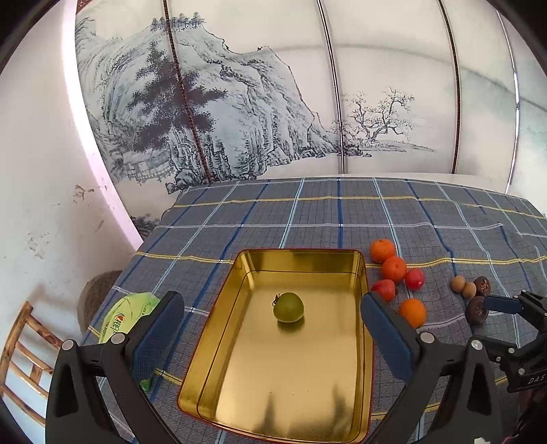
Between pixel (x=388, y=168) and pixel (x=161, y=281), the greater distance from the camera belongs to pixel (x=388, y=168).
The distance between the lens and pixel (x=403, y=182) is 49.1 cm.
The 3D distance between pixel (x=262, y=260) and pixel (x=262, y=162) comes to 49.0 cm.
